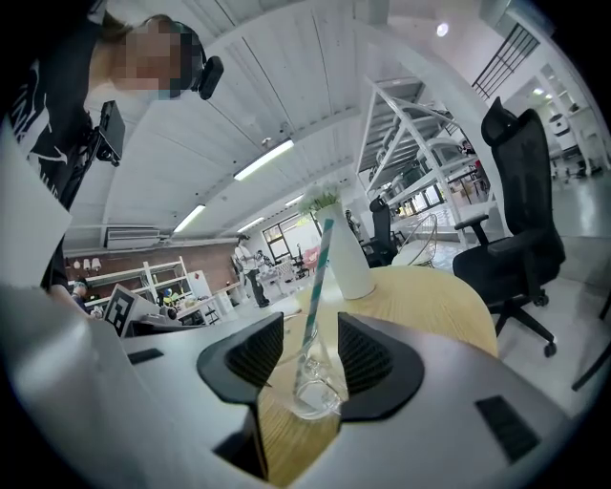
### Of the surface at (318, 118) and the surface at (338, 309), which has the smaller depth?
Weighing the surface at (318, 118) against the surface at (338, 309) for camera distance, the nearer is the surface at (338, 309).

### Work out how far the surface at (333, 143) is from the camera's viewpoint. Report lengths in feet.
From the viewpoint of this photo, the surface at (333, 143) is 10.1 ft away.

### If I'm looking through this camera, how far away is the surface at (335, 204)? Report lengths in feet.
Measured from the camera, the surface at (335, 204) is 1.1 ft away.

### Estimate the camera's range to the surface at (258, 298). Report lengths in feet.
From where the picture was taken, the surface at (258, 298) is about 10.4 ft away.

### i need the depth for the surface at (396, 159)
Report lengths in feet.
The surface at (396, 159) appears at a camera distance of 4.7 ft.

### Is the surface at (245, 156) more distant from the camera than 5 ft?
Yes.

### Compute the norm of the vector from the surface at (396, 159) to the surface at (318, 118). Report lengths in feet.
distance from the surface at (396, 159) to the surface at (318, 118) is roughly 5.5 ft

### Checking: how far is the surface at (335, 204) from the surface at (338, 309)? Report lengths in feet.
Going straight from the surface at (335, 204) to the surface at (338, 309) covers 0.8 ft.

